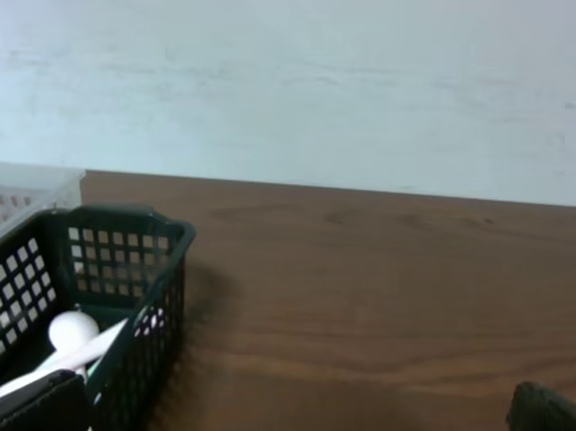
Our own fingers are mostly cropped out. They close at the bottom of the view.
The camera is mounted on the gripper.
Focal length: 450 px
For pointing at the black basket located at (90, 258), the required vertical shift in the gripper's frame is down.
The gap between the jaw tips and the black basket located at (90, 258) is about 0.314 metres.
